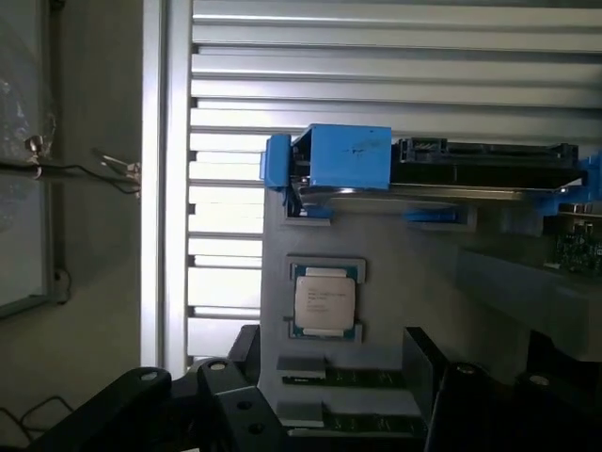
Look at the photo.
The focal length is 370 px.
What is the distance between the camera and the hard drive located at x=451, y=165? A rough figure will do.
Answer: 12 centimeters
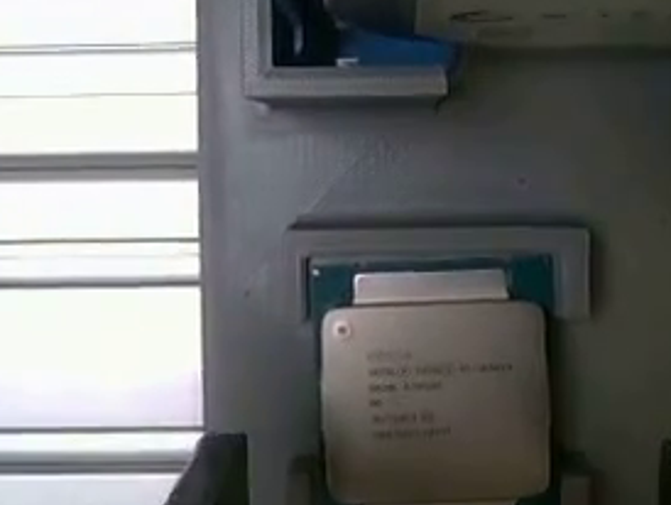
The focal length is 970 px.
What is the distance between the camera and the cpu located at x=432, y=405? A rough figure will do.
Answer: 18 centimeters
